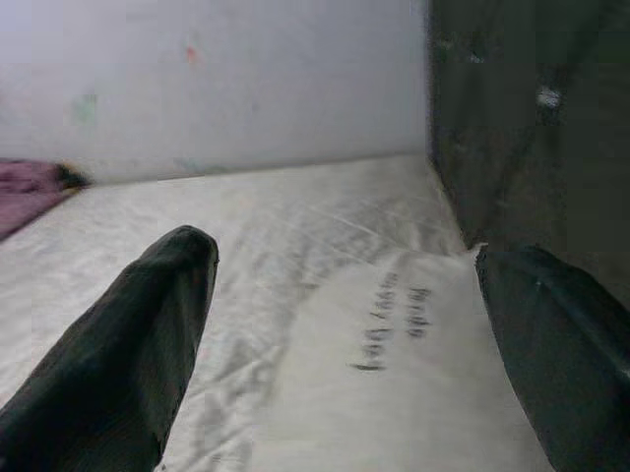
**Question:** Let me know whether the surface at (376, 420) is farther from the camera than 76 centimeters.
**Answer:** No.

**Question:** Where along the depth axis is the surface at (60, 278), counting from the camera (cm)? Digits only.
**Answer:** 93.5

**Question:** Let me know the depth of the surface at (441, 398). Answer in cm. Digits only.
**Answer:** 33.1

**Question:** Next: depth of the surface at (362, 235) minus depth of the surface at (394, 339). Answer in cm. Digits only.
**Answer:** 49.2

**Question:** How far off is the surface at (435, 175) from whoever took this picture (cm)? Digits only.
**Answer:** 107.9

